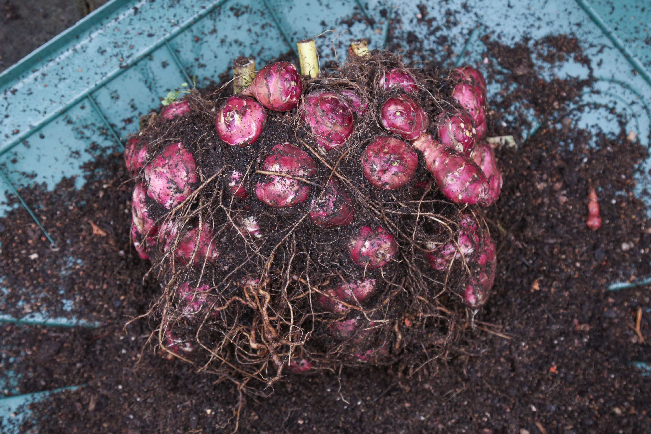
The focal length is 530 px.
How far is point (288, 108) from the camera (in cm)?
39.6
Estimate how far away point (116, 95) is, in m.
0.50
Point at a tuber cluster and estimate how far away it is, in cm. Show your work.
Location: (317, 215)
Edge pixels: (142, 257), (497, 166)
Size in the image = √((497 - 142)² + (257 - 166)²) = 366 px
True size ≈ 27.8 cm
Depth = focal length × true size / size in the image = 530 × 27.8 / 366 = 40.3 cm
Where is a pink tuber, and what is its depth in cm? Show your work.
Location: (454, 172)
Edge pixels: (418, 138), (486, 203)
Size in the image = √((486 - 418)² + (203 - 138)²) = 94 px
True size ≈ 6.8 cm
Depth = focal length × true size / size in the image = 530 × 6.8 / 94 = 38.3 cm
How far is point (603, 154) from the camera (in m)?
0.52
